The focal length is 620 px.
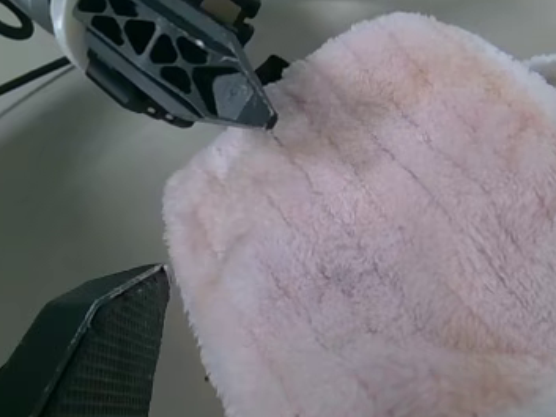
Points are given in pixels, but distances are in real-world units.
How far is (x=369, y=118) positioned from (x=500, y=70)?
42mm

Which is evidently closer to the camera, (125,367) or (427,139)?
(125,367)

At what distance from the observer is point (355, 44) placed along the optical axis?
0.216 m

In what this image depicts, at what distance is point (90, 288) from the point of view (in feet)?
0.279

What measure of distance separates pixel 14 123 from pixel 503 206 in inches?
11.63

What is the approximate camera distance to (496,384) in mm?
128

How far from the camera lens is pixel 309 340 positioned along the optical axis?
155 mm

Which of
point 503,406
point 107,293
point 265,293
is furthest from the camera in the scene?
point 265,293

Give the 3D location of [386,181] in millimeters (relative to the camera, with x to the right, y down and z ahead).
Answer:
(31, -8, 177)

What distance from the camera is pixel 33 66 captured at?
39.9cm

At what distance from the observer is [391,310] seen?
0.153 metres

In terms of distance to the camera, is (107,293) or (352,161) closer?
(107,293)

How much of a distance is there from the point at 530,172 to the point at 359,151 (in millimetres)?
51

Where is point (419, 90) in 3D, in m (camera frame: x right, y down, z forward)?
(0.044, -0.037, 0.193)

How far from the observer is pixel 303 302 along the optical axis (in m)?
0.163

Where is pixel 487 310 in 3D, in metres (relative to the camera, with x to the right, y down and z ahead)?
(0.049, 0.024, 0.142)

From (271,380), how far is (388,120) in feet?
0.288

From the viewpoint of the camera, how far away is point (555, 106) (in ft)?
0.553

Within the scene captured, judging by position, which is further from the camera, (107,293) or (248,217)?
(248,217)

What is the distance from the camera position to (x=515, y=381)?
12.7 centimetres

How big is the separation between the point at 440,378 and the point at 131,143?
0.677 ft

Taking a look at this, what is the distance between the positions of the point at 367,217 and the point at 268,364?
0.160 ft

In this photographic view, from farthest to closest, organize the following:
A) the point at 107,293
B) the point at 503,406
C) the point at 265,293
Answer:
1. the point at 265,293
2. the point at 503,406
3. the point at 107,293
